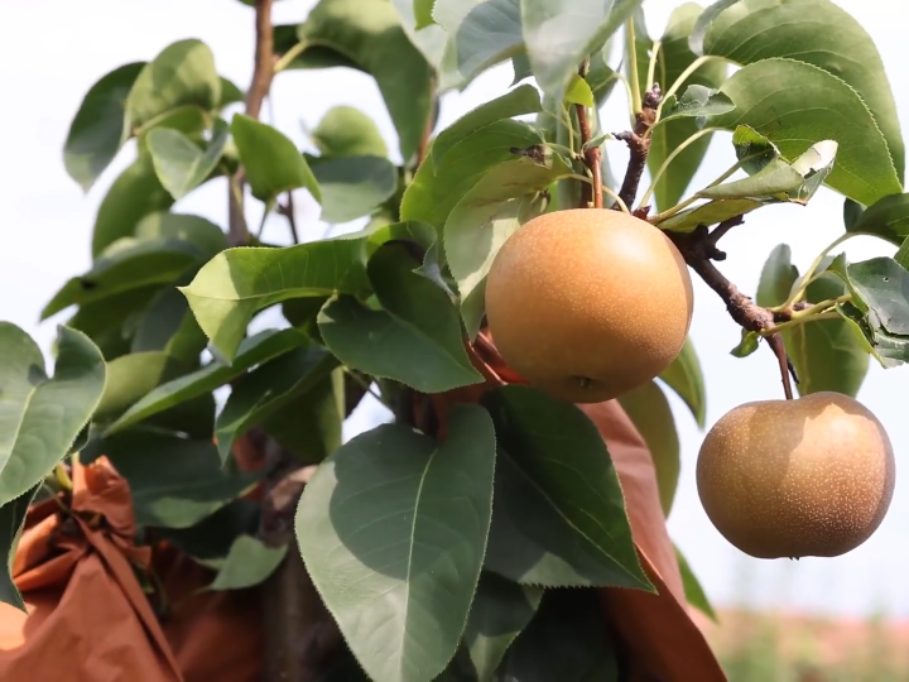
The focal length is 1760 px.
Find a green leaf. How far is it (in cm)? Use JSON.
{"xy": [556, 496], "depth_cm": 77.4}
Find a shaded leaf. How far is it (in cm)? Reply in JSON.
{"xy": [211, 375], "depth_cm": 80.5}
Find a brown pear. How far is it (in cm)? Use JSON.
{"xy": [588, 302], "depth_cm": 67.9}
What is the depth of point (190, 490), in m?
0.89
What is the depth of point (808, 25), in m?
0.80
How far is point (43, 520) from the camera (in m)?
0.81
